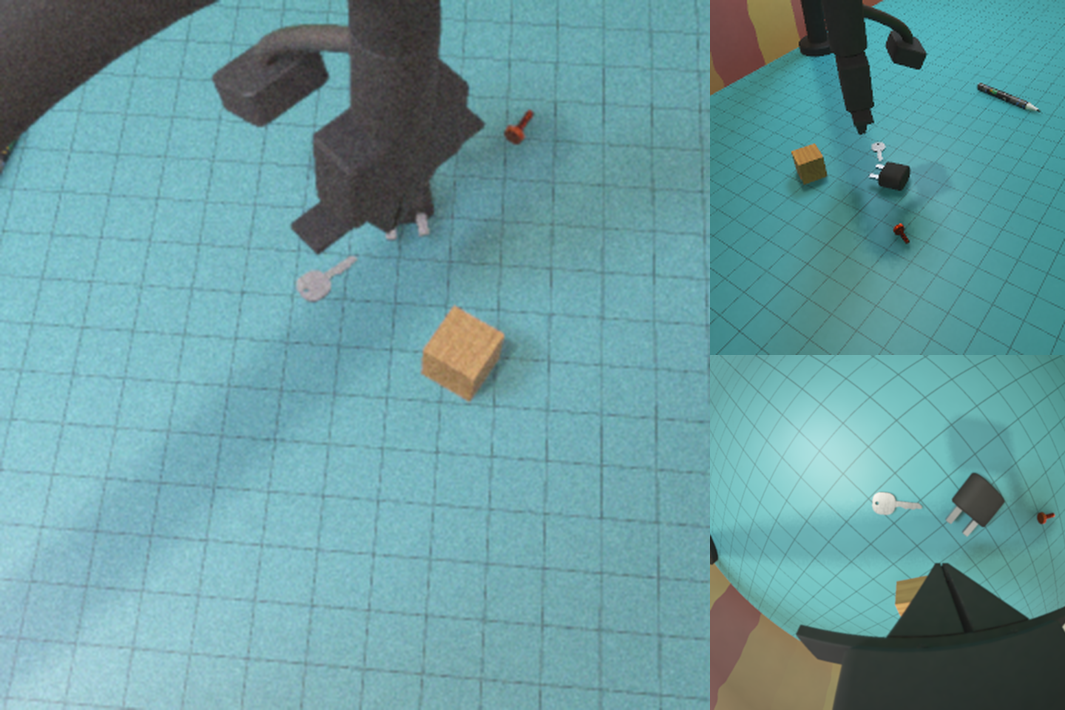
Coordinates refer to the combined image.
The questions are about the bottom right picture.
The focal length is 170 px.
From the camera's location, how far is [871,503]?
0.512ft

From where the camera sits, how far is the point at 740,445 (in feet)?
0.447

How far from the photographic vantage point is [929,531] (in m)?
0.163

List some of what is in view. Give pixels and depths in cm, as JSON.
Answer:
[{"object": "bolt", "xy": [1044, 517], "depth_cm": 12.6}, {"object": "charger", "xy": [976, 502], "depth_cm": 12.1}, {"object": "key", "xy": [890, 503], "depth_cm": 15.2}]

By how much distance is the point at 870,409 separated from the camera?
0.119 m

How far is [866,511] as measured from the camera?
0.525ft

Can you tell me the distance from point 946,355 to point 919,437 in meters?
0.096

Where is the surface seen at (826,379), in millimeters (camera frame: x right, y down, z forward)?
(-62, -146, 106)

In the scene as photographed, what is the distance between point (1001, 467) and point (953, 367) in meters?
0.109

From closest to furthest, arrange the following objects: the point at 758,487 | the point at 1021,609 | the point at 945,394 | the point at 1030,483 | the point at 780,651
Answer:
the point at 945,394 < the point at 1030,483 < the point at 758,487 < the point at 1021,609 < the point at 780,651

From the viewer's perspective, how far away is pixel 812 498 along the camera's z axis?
6.26 inches

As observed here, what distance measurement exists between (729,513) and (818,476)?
0.186 meters

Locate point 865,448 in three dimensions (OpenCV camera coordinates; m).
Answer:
(-0.021, -0.074, 0.135)

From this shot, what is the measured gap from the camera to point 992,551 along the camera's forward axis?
0.165 m

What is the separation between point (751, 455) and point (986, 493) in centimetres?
25.6

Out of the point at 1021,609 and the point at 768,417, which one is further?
the point at 1021,609

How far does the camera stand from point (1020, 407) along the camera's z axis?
95mm

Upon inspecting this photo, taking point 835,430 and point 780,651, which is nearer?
point 835,430
